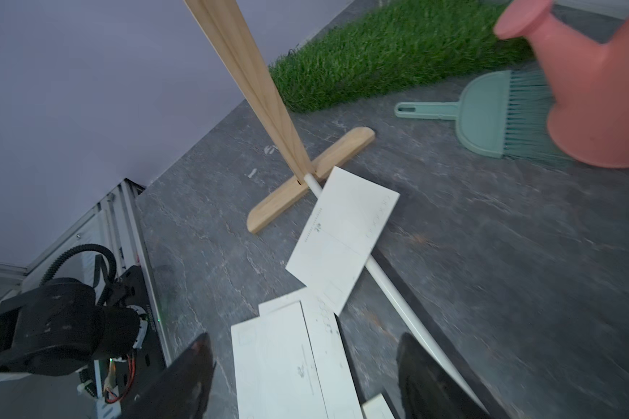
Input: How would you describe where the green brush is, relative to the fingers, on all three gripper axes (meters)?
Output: Right 0.232 m, up 0.052 m, forward 0.247 m
